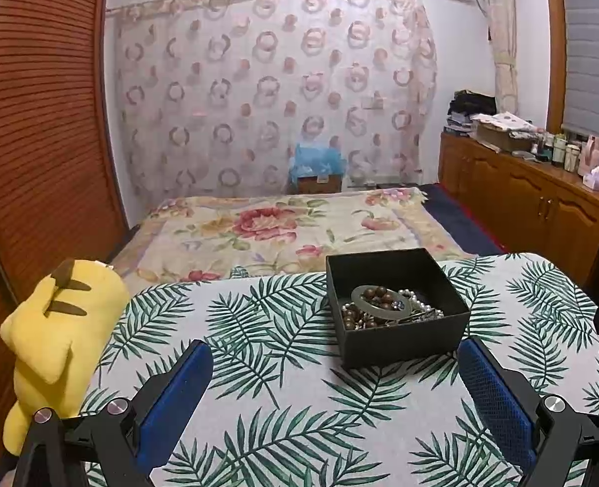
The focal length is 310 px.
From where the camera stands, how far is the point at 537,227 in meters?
1.229

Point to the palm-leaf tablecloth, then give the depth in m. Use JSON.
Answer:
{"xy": [287, 414], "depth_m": 0.242}

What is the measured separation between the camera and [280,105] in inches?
76.81

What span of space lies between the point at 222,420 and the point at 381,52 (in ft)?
7.369

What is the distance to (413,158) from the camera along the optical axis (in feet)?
7.014

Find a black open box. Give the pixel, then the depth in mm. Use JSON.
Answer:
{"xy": [402, 344], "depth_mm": 267}

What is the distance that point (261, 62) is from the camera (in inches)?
70.78

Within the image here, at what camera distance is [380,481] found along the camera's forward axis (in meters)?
0.177

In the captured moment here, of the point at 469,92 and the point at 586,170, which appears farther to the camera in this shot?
the point at 469,92

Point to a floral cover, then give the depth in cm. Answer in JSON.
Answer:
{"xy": [277, 230], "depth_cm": 120.7}

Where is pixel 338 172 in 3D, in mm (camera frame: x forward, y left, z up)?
(2053, -263, 488)

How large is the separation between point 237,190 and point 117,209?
108.0 centimetres

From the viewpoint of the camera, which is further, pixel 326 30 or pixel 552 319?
pixel 326 30

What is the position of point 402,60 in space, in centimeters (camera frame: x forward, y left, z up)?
(181.1, -68.6, 131.6)

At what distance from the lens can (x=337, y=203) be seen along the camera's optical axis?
140.1cm

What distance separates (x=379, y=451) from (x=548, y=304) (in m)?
0.320

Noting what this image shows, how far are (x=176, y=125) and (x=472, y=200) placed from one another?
2102mm

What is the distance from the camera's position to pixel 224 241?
1.145 meters

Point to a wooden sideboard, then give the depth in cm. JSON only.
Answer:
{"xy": [561, 210], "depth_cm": 104.8}

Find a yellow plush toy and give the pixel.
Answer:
(58,339)

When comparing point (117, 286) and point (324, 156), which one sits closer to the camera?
point (117, 286)

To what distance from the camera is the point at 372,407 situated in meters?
0.241
